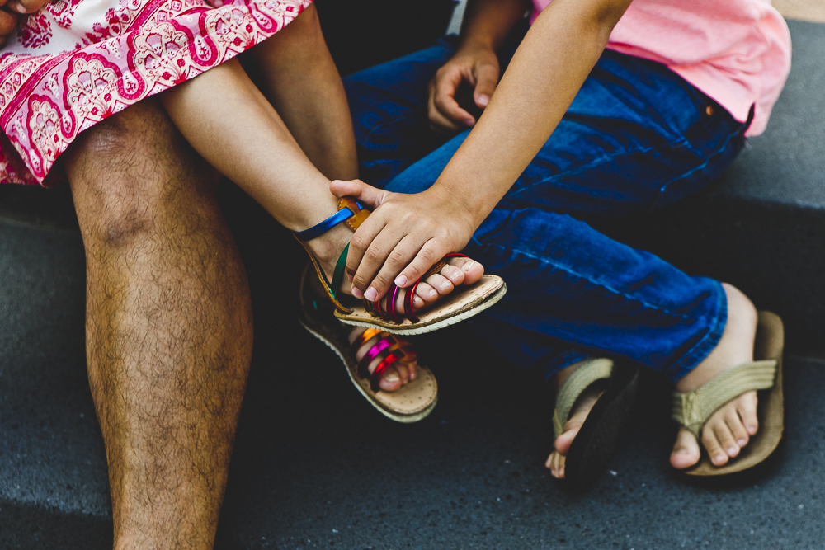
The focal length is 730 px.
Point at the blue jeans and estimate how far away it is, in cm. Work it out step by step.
Pixel: (568, 183)
Opposite edges: (374, 68), (723, 318)
Size in pixels = √((723 - 374)² + (318 - 68)²) = 429 px
Real size ≈ 36.0 cm
Depth = focal length · real size / size in pixels = 730 · 36.0 / 429 = 61.3 cm
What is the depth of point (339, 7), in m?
0.753
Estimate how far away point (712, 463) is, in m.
0.598
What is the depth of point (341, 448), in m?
0.621
